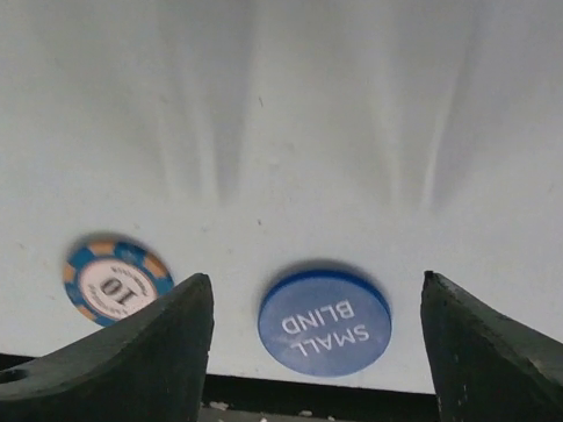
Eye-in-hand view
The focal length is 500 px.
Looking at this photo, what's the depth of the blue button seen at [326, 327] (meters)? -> 0.183 meters
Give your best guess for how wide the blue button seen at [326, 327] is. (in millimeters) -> 48 millimeters
